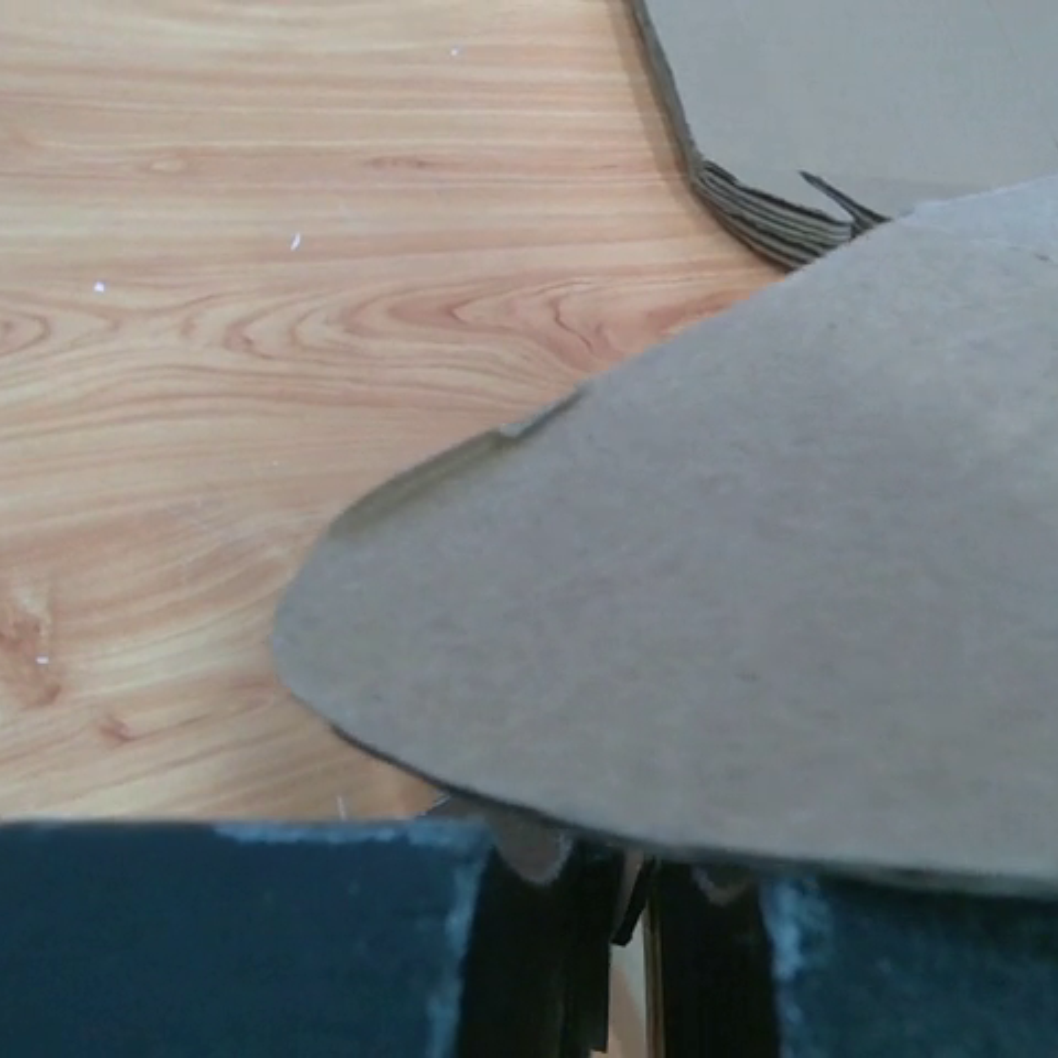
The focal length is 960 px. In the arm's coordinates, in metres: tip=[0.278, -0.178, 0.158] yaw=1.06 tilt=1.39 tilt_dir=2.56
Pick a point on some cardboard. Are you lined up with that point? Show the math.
Cardboard: at (915, 100)
Going straight down, the gripper lands at: (449, 824)
Error right in the image ≈ 0.196 m
Error up in the image ≈ 0.370 m
Image right, in the arm's axes = (cos(yaw), sin(yaw)) = (cos(1.06), sin(1.06)) = (0.489, 0.872)
Image up, in the arm's axes = (-sin(yaw), cos(yaw)) = (-0.872, 0.489)
Move = error right × image right + error up × image up = 0.196 × (0.489, 0.872) + 0.370 × (-0.872, 0.489) = (-0.227, 0.352) m
Target = tip + move = (0.278, -0.178) + (-0.227, 0.352) = (0.051, 0.174) m
Length of the move = √((-0.227)² + 0.352²) = 0.419 m
Lined up (within 0.02 m)? 0.419 ≥ 0.02, so no
